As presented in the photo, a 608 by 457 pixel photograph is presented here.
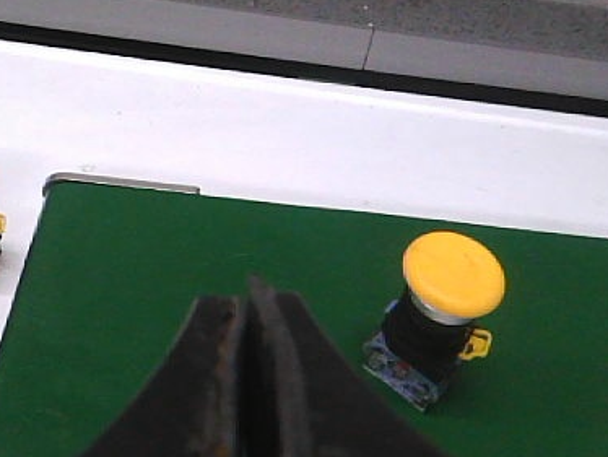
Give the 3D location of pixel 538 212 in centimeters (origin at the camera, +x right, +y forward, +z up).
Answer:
(15.3, 53.8, 1.1)

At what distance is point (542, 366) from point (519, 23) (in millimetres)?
266

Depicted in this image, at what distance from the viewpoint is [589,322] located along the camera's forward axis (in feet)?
1.30

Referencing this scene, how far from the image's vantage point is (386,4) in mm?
537

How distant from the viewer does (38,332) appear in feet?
1.14

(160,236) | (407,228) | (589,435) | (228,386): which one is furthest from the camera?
(407,228)

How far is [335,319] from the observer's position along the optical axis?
37.5 cm

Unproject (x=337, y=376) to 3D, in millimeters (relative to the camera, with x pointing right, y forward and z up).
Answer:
(4, 94, -17)

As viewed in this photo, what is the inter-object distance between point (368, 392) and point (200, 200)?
32.4cm

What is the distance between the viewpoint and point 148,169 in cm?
50.7

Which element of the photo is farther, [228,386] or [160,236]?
[160,236]

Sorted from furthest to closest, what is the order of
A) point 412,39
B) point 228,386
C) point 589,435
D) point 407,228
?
point 412,39, point 407,228, point 589,435, point 228,386

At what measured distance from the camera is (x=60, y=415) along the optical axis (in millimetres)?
325

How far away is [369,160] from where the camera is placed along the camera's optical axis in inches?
21.50

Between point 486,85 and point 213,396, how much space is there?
0.55 metres

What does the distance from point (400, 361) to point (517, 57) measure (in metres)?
0.31

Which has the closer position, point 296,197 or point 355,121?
point 296,197

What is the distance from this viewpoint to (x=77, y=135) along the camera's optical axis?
0.52 metres

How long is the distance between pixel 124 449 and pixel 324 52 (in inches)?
20.85

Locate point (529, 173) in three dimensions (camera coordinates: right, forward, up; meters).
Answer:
(0.154, 0.561, 0.039)

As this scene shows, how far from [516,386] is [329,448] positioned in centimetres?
30.9

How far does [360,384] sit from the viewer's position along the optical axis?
92mm

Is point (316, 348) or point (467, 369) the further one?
point (467, 369)
